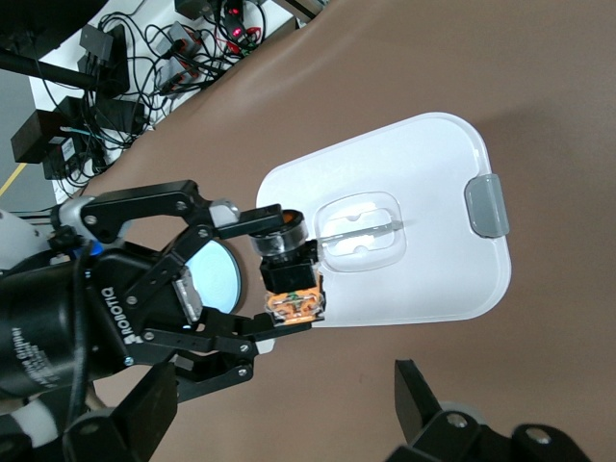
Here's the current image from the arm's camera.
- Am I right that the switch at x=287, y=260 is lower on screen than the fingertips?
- No
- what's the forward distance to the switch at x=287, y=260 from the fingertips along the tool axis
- 2.3 in
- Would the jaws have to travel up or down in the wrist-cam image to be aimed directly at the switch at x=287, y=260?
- Up
